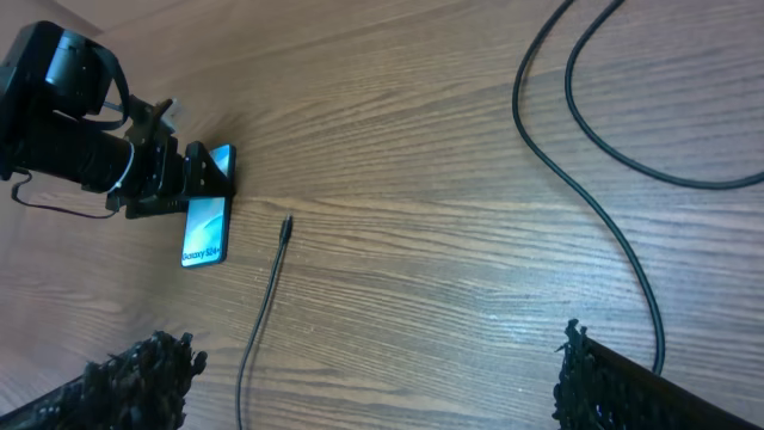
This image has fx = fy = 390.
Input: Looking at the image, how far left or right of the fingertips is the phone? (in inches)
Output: 8.5 left
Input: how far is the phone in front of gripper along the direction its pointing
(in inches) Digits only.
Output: 14.2
